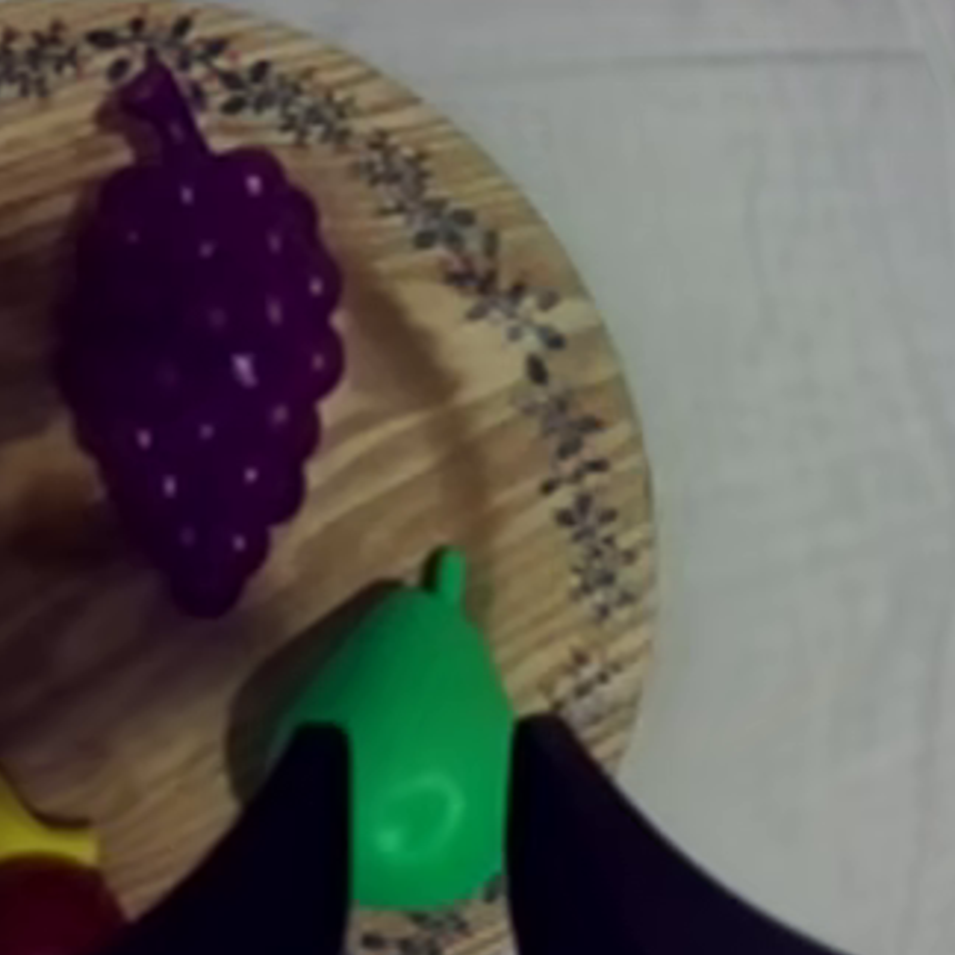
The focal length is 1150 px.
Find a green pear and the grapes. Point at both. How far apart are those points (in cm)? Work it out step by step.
Green pear: at (408, 747), depth ~ 27.2 cm
Grapes: at (198, 355), depth ~ 26.7 cm
Difference in the image plane ~ 10.7 cm
Depth difference = 27.2 - 26.7 = 0.5 cm
Straight-line distance = sqrt(difference in the image plane**2 + depth difference**2) = sqrt(10.7**2 + 0.5**2) = 10.7 cm
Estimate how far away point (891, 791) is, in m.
0.373
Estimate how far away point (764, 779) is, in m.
0.360
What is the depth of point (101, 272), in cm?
27.3
